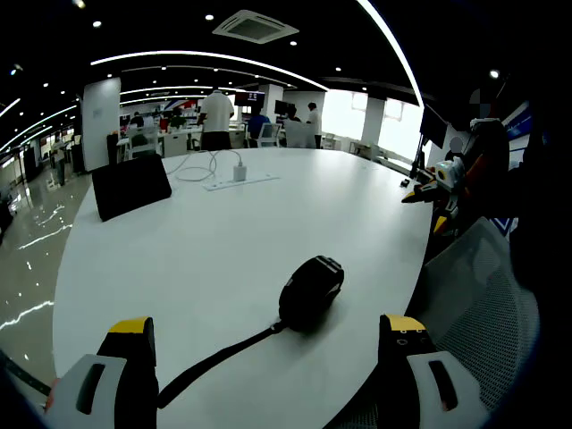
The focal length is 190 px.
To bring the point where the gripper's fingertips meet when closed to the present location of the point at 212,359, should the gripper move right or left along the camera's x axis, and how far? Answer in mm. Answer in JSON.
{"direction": "left", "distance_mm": 75}

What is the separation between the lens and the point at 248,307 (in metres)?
0.24

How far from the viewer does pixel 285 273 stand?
0.30 m

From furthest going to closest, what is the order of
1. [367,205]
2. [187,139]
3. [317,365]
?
[187,139], [367,205], [317,365]

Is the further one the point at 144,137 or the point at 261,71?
the point at 261,71

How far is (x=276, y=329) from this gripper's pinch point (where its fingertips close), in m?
0.12

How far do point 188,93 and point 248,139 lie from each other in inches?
180.46

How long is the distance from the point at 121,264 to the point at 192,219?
19.5 centimetres

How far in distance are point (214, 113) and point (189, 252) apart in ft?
10.36

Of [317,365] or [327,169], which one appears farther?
[327,169]

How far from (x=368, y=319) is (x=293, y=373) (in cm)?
14.0

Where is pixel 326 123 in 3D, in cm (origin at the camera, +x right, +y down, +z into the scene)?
(162.1, -322.1, 519.4)

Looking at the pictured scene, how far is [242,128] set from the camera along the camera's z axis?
3.84m

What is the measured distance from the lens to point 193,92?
5.25 meters

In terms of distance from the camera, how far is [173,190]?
53.6cm

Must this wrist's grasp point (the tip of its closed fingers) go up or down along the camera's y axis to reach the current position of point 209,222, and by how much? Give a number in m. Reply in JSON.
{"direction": "up", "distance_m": 0.068}

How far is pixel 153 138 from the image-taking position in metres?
2.26

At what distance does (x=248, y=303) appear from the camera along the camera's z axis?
247 mm

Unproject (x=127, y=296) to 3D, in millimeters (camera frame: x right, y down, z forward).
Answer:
(-222, 105, 209)

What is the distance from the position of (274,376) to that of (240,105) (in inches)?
180.73

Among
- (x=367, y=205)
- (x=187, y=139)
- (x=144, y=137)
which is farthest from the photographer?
(x=187, y=139)

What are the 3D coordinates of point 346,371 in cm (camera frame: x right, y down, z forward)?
(8.6, 17.5, 16.8)

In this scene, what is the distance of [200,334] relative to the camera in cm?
19.4

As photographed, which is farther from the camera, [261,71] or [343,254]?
[261,71]

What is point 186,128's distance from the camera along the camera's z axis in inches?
125.99

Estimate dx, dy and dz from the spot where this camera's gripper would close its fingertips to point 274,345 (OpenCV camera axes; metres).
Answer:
(-0.004, 0.085, 0.082)

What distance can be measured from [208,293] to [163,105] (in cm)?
734.9
